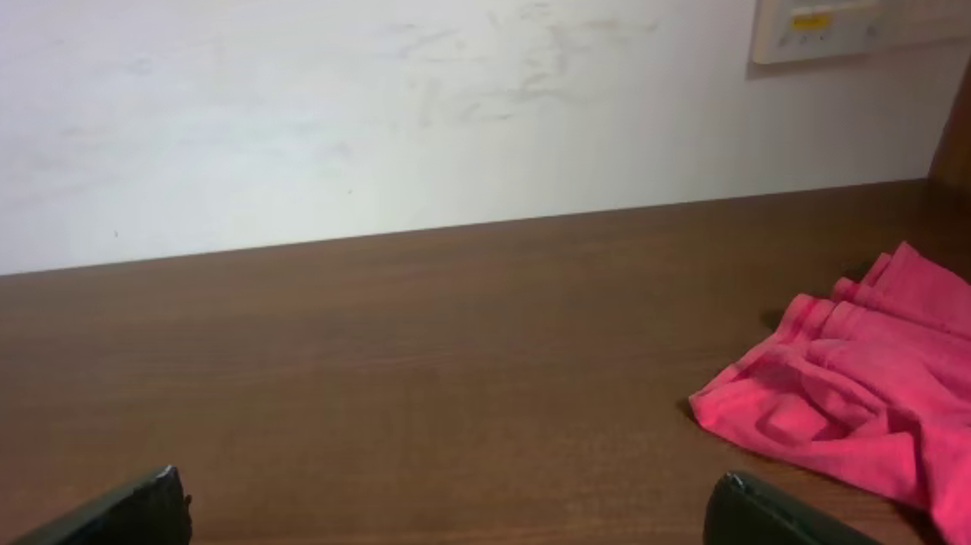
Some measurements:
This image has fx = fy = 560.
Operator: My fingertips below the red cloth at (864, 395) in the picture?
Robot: Yes
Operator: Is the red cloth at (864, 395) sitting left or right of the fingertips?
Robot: Right
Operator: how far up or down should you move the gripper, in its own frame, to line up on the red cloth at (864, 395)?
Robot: Down: 11.4 cm
